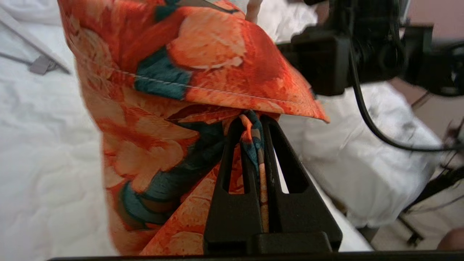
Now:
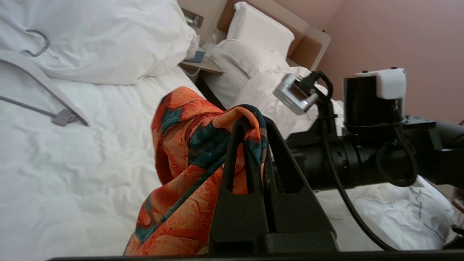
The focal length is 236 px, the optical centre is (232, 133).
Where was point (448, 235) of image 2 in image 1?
[434, 171]
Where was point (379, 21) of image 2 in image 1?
out of view
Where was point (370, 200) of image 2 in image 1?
[364, 142]
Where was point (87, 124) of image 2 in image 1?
[69, 72]
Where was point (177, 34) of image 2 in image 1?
out of view
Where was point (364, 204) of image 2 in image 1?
[358, 146]
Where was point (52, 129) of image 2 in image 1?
[31, 78]
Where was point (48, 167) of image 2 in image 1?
[33, 118]
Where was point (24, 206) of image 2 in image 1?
[14, 156]
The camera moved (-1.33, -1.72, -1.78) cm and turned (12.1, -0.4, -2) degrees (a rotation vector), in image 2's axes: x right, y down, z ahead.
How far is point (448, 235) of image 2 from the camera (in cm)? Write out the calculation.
Same point in image 1: (434, 171)
Lens distortion: small
Corrected for the turn = (434, 171) rotated by (-12.1, 0.4, 2) degrees = (447, 233)
Parallax in y = 233 - 235 = -2 px, too small to triangulate
Depth by eye ≈ 112.8 cm
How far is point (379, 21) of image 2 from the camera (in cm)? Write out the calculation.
Same point in image 1: out of view, so can't triangulate
Depth by eye ≈ 239.5 cm
